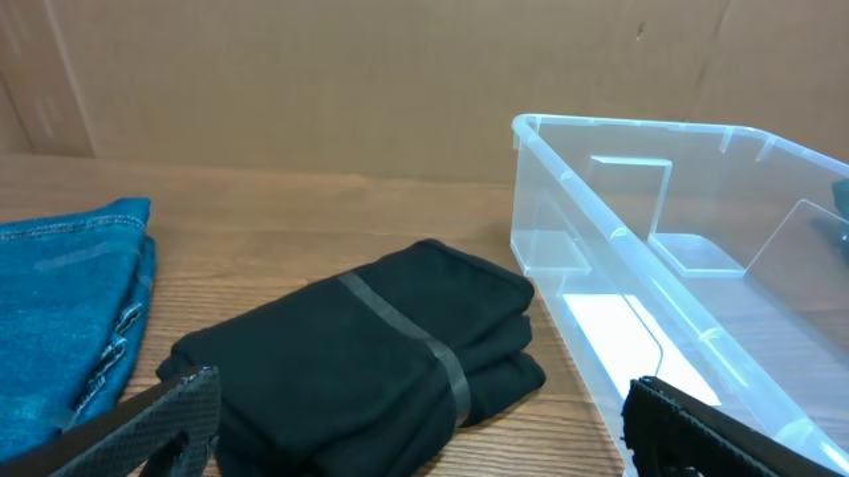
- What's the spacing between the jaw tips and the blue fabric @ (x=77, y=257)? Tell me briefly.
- Roughly 35.3 cm.
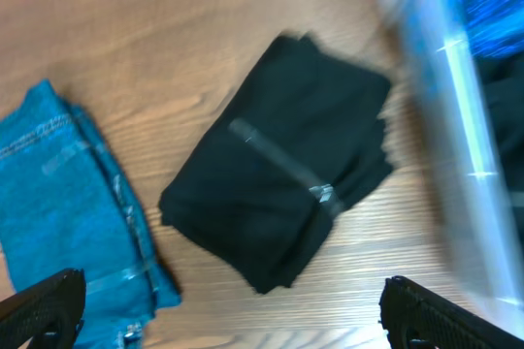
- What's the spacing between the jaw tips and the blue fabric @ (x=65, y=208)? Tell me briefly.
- Roughly 32.5 cm.
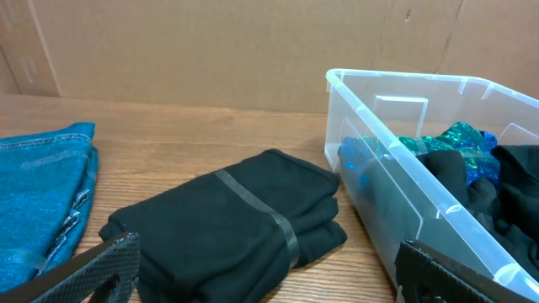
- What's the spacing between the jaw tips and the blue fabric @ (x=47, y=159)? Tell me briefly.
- Roughly 35.3 cm.
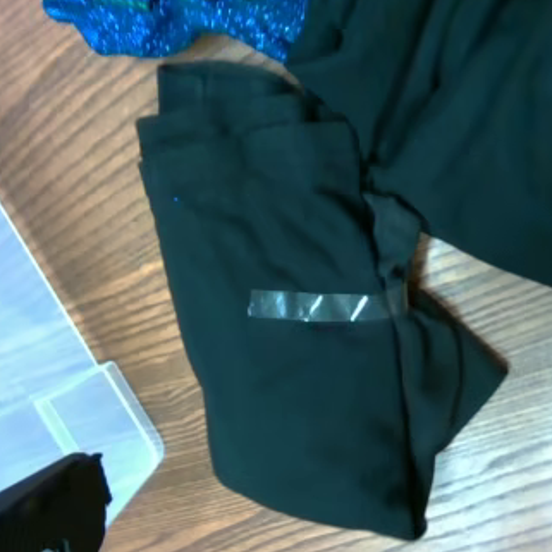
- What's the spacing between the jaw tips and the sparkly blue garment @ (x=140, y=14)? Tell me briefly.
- Roughly 22.7 cm.
